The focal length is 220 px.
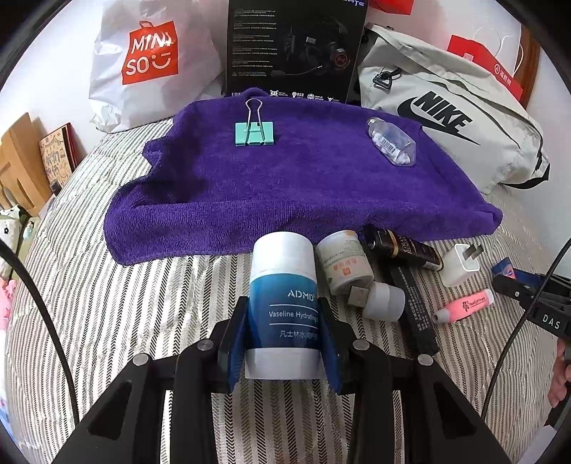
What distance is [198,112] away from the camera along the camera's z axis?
21.9 centimetres

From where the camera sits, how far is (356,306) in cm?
13.1

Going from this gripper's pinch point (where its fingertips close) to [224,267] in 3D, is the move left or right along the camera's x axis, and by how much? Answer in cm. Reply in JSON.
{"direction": "left", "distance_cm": 3.8}

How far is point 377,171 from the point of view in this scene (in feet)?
0.70

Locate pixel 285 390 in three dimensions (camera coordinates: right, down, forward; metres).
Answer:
(0.002, 0.076, 0.099)

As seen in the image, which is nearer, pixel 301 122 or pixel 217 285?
pixel 217 285

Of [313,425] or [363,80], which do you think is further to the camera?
[363,80]

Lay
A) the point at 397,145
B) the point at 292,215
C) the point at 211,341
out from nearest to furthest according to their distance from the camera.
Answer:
1. the point at 211,341
2. the point at 292,215
3. the point at 397,145

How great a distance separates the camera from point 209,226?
0.400 ft

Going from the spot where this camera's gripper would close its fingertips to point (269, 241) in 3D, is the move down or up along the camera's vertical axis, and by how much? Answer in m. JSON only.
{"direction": "up", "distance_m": 0.038}

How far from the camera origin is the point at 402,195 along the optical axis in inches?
7.66

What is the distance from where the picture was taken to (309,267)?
0.352 ft

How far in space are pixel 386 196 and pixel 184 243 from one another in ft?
0.59

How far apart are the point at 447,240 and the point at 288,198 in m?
0.16

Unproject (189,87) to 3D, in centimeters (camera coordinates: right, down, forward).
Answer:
(-13.8, -23.8, 23.9)

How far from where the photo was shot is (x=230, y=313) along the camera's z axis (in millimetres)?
124

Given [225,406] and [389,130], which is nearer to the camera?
[225,406]

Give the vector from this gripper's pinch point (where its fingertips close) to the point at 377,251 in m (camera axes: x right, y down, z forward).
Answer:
(0.062, -0.033, 0.004)

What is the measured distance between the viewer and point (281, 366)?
7.9 cm

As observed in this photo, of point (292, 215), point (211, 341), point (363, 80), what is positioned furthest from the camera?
point (363, 80)

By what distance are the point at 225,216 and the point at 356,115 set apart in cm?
25.4

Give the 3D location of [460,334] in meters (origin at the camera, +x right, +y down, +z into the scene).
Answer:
(0.139, 0.067, 0.119)

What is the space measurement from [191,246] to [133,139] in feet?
0.81

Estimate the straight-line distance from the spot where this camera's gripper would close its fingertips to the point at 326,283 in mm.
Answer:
32

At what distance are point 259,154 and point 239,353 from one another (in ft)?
0.61

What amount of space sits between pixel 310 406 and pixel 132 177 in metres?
0.26

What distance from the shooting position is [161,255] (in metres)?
0.14
